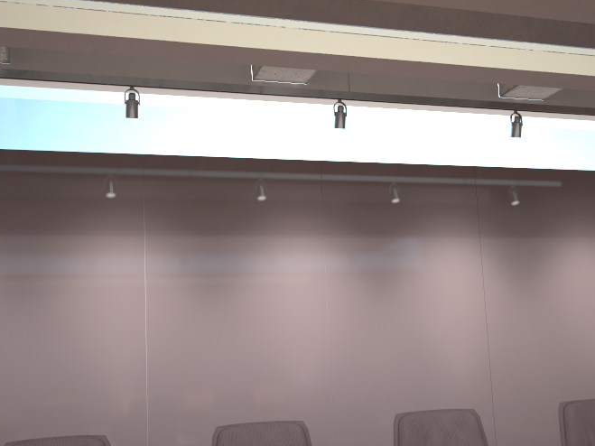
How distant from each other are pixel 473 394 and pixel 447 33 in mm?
4904

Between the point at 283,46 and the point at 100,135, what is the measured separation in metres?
4.39

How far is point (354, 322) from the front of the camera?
23.1 feet

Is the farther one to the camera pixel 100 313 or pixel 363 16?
pixel 100 313

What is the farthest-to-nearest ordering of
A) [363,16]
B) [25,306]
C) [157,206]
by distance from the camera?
[157,206] → [25,306] → [363,16]

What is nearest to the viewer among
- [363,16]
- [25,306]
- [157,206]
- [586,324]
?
[363,16]

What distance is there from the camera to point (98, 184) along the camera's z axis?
21.8ft

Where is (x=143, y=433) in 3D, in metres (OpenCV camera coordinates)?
(-1.22, 1.67, 6.38)

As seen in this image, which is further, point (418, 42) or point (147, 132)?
point (147, 132)

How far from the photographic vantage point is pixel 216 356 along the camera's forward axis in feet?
21.8

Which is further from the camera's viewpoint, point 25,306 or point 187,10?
point 25,306

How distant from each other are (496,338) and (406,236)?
1.28 m

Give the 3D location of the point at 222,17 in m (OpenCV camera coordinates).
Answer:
(-0.25, -0.70, 2.76)

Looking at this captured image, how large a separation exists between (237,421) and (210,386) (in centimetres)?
36

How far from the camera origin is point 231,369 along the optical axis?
6.66 meters

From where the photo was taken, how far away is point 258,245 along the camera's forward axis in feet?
22.7

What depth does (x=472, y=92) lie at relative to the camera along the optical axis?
307 inches

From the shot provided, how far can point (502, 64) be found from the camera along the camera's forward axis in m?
3.24

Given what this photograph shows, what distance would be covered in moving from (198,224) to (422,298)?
2.13 m

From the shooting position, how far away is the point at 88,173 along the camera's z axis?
6.63 metres

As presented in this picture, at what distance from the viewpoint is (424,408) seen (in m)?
7.07

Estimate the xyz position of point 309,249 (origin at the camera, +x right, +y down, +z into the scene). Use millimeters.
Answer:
(105, 235, 7038)

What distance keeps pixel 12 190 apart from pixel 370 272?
3067 mm
